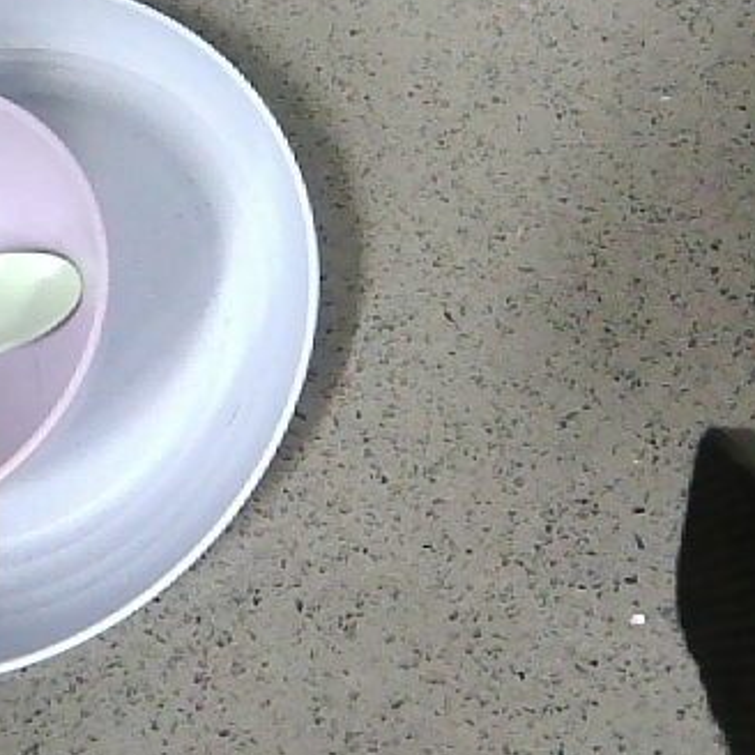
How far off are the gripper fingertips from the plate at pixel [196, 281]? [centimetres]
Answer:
25.6
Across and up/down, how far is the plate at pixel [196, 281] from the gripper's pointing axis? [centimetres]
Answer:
left: 4.7, down: 8.1
